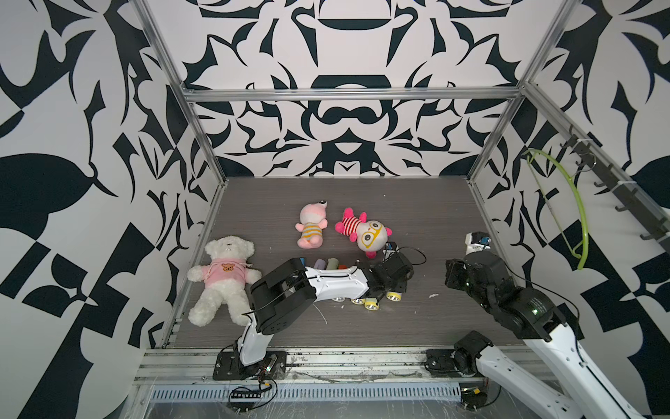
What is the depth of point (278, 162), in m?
1.20
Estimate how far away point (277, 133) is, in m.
1.08
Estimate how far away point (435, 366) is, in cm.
74.9
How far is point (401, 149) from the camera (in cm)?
115.6
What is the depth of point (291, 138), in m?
1.10
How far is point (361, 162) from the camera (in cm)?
121.1
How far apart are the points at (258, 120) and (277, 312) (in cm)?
79.1
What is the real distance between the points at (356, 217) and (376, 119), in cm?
39.6
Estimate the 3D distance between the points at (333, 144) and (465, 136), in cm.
55.7
